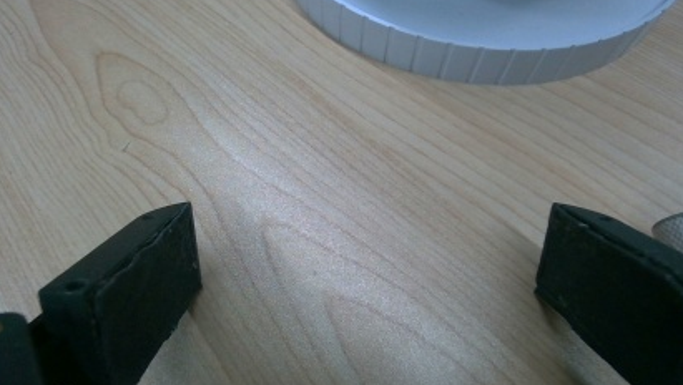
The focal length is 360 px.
- closest between the surface at 185,354 and the surface at 19,140: surface at 185,354
- true distance the surface at 195,116 to the surface at 123,38 (cm): 5.2
- the surface at 587,107 range from camera (cm): 12.5
- farther target (the surface at 236,327, the surface at 195,116): surface at 195,116
- depth at the surface at 230,72 (cm): 13.1
- depth reading for the surface at 123,38 (cm): 13.9
- Euclidean distance the surface at 587,107 to the surface at 19,140 (cm): 19.1
